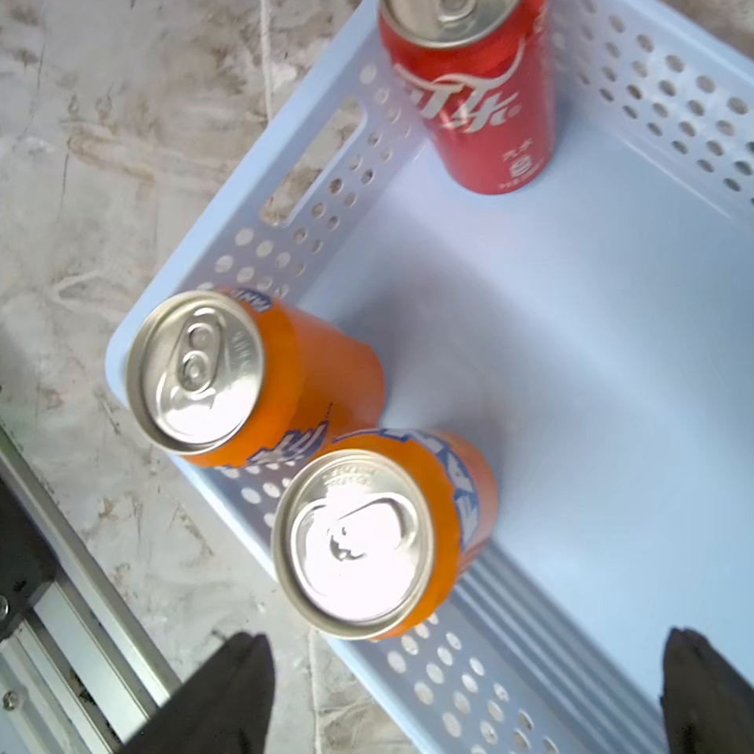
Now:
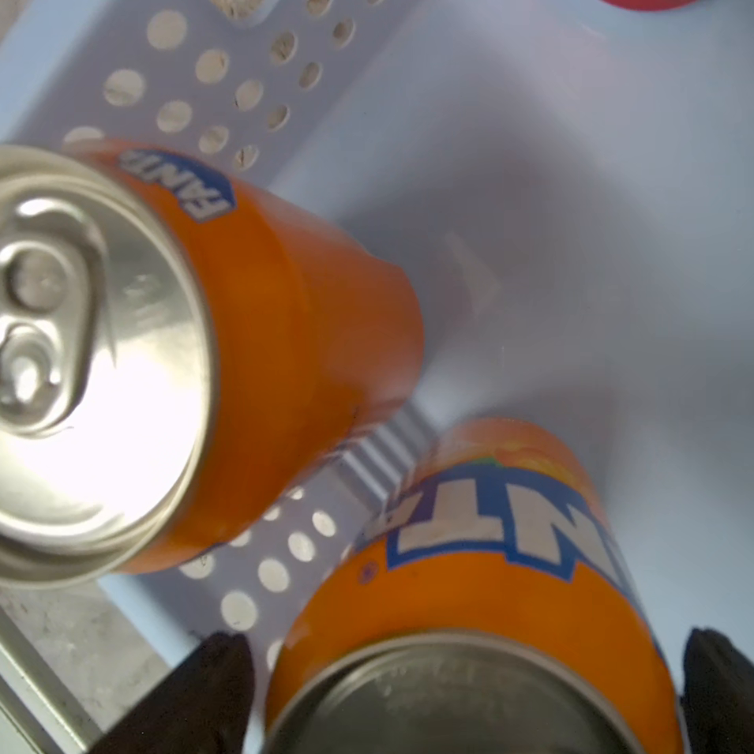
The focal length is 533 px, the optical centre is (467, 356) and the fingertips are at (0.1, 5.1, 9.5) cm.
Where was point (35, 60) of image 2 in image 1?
[190, 256]
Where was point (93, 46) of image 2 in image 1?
[216, 244]
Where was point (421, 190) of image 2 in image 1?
[381, 301]
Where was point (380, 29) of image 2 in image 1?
[353, 219]
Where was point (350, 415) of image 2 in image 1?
[327, 411]
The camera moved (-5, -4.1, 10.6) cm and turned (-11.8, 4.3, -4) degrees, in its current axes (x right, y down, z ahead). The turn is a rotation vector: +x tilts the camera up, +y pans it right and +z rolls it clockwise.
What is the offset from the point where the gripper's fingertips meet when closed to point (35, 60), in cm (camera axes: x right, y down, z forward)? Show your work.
Same point in image 1: (190, 256)
Lens distortion: small
With the camera's turn undone = (190, 256) rotated by (11.8, -4.3, 4) degrees = (128, 105)
Disparity in x = 128 - 35 = 93 px
Pixels from centre = 128 - 467 = -339 px
Depth = (focal length * move right - pixels from centre * move ahead) / disparity = (533 * (-5) - (-339) * 10.6) / 93 = (-2665 - (-3593.4)) / 93 = 928.4 / 93 = 10.0 cm
Right of the camera ≈ -8.1 cm
Down from the camera ≈ -5.2 cm
From the fingertips = (right, down, depth) - fingertips = (-8.1, -5.2, 10.0) - (0.1, 5.1, 9.5) = (-8.2, -10.3, 0.5) cm
If I closed now, would that point be between the fingertips? no
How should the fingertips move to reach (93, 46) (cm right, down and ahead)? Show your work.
Same point in image 1: (216, 244)
Lens distortion: small
With the camera's turn undone = (216, 244) rotated by (11.8, -4.3, 4) degrees = (158, 94)
Disparity in x = 158 - 93 = 65 px
Pixels from centre = 158 - 467 = -309 px
Depth = (focal length * move right - pixels from centre * move ahead) / disparity = (533 * (-5) - (-309) * 10.6) / 65 = (-2665 - (-3275.4)) / 65 = 610.4 / 65 = 9.4 cm
Right of the camera ≈ -6.6 cm
Down from the camera ≈ -5.1 cm
From the fingertips = (right, down, depth) - fingertips = (-6.6, -5.1, 9.4) - (0.1, 5.1, 9.5) = (-6.7, -10.2, -0.1) cm
If I closed now, would that point be between the fingertips? no
